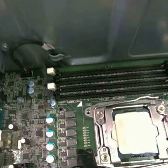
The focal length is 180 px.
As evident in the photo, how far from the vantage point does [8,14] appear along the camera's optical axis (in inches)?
5.86

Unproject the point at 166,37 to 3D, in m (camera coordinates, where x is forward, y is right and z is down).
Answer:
(0.201, 0.089, -0.051)

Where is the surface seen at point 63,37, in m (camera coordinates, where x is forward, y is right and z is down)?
(0.187, -0.021, -0.048)

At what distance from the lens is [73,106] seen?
0.702 feet

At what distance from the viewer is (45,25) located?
16.8 centimetres

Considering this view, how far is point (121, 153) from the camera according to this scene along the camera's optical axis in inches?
7.40

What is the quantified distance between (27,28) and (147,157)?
0.176 metres

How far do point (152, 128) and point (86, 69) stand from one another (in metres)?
0.102

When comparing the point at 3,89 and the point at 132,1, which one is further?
the point at 3,89

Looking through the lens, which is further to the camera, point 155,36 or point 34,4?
point 155,36

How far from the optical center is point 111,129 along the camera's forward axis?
0.196 m

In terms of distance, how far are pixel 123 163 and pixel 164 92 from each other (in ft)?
0.316

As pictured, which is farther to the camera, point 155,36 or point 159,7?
point 155,36

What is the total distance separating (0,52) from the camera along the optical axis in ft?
0.600

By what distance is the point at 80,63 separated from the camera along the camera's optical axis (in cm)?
23.8

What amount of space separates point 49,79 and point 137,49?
11.1cm

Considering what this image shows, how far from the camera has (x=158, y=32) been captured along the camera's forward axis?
192 millimetres
